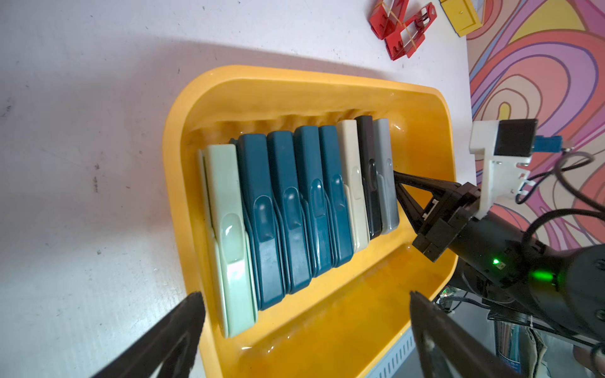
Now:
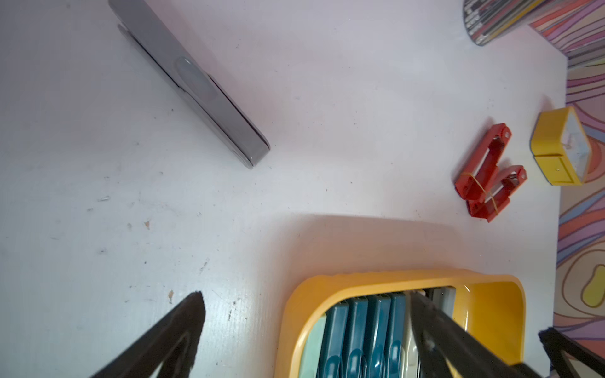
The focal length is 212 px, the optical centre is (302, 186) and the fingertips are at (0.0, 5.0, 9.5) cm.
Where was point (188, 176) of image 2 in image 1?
out of view
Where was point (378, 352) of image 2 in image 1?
[318, 188]
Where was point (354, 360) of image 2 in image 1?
[290, 200]
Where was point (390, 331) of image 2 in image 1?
[326, 167]
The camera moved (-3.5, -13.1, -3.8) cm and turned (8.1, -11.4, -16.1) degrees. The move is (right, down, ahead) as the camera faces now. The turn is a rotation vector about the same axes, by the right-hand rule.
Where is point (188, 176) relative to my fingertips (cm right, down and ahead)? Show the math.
Match in image 1: out of view, so can't triangulate
Depth by eye ≈ 18.9 cm
Right of the camera ≈ -10.3 cm
Down from the camera ≈ -0.8 cm
From the fingertips = (right, down, depth) − fingertips = (-10.3, -0.8, 18.9) − (0.0, 5.0, 9.5) = (-10.3, -5.8, 9.4) cm
Would the fingertips close on that exact spot? no
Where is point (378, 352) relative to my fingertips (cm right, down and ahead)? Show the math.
Match in image 1: (318, 188)
Lens distortion: small, but non-square pixels can throw off triangulation
Depth by eye ≈ 23.2 cm
Right of the camera ≈ 8.3 cm
Down from the camera ≈ 17.1 cm
From the fingertips = (right, down, depth) − fingertips = (8.3, 17.1, 23.2) − (0.0, 5.0, 9.5) = (8.3, 12.1, 13.7) cm
Would the fingertips close on that exact spot? no
